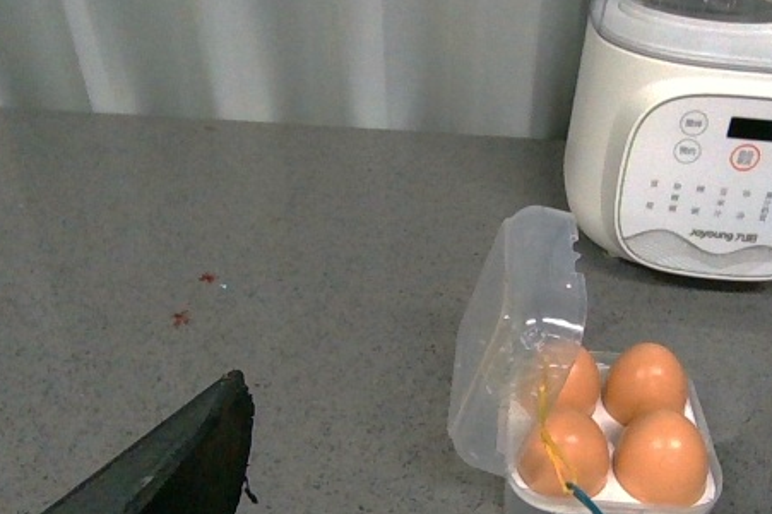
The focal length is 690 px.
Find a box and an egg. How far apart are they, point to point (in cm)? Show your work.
Box: pixel (524, 321), depth: about 25.0 cm
Egg: pixel (661, 458), depth: about 30.2 cm
Difference across the image: about 9.3 cm
Depth difference = 30.2 - 25.0 = 5.2 cm
Total distance = sqrt(difference across the image^2 + depth difference^2) = sqrt(9.3^2 + 5.2^2) = 10.7 cm
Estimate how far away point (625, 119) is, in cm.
45.2
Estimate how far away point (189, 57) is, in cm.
71.4
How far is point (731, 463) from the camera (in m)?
0.371
